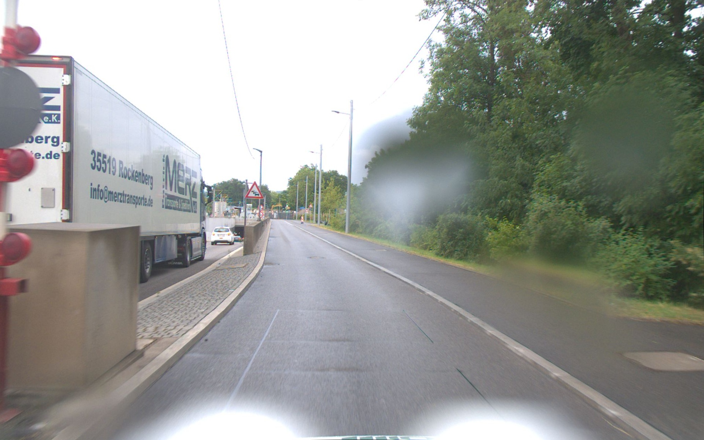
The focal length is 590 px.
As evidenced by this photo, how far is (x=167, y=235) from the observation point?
16946 mm

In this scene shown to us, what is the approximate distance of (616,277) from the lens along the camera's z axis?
12.7 meters

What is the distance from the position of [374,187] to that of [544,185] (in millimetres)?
44235

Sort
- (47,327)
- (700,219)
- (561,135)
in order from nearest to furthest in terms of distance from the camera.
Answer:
(47,327)
(700,219)
(561,135)

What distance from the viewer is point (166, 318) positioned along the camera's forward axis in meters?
8.82

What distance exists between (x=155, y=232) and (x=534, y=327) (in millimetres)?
10608

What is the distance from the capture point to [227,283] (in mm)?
13538

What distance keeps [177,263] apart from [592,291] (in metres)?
12.9

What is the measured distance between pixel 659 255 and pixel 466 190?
53.8ft

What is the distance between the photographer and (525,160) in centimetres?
2563

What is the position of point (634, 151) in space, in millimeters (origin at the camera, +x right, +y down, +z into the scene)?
(7719, -1729, 16482)

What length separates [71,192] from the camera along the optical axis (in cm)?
952

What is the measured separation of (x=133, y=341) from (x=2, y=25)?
311cm

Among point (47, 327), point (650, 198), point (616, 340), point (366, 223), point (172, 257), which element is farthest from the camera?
point (366, 223)

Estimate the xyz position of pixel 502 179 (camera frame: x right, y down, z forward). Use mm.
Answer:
(6039, -1493, 24763)

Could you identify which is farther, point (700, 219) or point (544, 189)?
point (544, 189)

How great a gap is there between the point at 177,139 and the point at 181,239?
11.1 feet

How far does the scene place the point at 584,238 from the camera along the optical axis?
1415 cm

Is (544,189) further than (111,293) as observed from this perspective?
Yes

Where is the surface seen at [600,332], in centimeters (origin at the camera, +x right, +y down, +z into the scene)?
(329, 150, 802)

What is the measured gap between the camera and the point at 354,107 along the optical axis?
51.4 meters

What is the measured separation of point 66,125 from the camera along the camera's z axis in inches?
371

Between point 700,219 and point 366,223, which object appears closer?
point 700,219
